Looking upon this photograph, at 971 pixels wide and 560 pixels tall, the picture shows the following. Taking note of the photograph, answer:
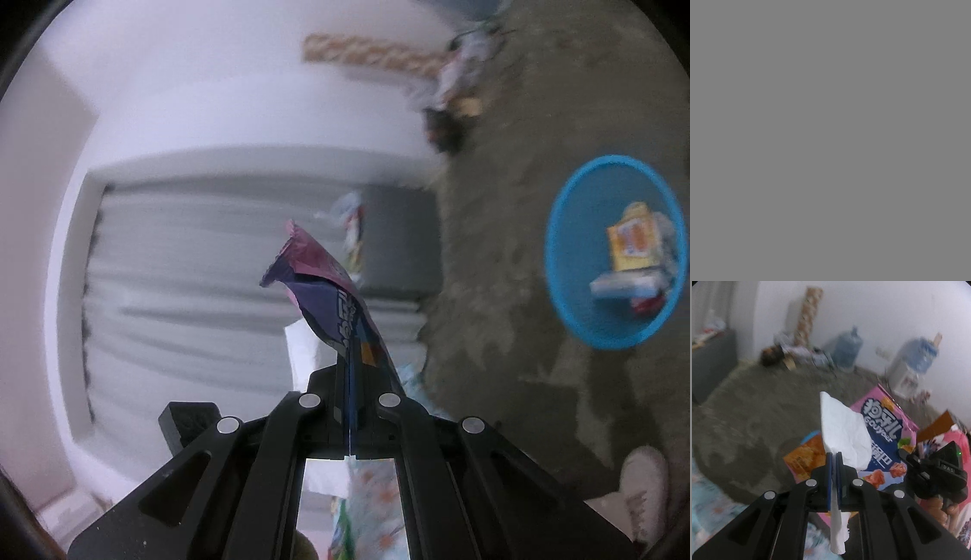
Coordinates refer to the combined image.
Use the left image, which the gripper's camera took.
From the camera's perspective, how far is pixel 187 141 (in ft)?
3.57

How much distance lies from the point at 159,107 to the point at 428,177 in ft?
5.78

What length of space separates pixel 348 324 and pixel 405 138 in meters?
1.37

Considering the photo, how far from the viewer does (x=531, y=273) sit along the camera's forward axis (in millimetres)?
602

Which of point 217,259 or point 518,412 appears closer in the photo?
point 518,412

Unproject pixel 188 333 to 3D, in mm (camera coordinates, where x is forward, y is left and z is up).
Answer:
(1246, 901, -278)

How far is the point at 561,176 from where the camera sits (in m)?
0.47

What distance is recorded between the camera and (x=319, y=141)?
45.96 inches

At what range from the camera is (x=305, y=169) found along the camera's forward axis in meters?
1.37

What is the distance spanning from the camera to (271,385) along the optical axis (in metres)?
1.27

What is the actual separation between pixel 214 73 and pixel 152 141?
1.907 ft

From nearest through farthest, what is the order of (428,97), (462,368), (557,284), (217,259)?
(557,284)
(462,368)
(428,97)
(217,259)

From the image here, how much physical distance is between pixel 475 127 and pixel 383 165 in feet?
1.77

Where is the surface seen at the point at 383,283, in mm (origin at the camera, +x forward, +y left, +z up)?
(1169, -134, -7)

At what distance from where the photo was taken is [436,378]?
3.729 feet

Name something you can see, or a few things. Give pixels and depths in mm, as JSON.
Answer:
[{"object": "round blue bin", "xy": [560, 223], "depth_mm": 298}, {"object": "grey floor", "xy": [517, 337], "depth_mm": 637}]

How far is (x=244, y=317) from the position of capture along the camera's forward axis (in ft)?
4.16

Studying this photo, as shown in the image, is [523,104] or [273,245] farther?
[273,245]
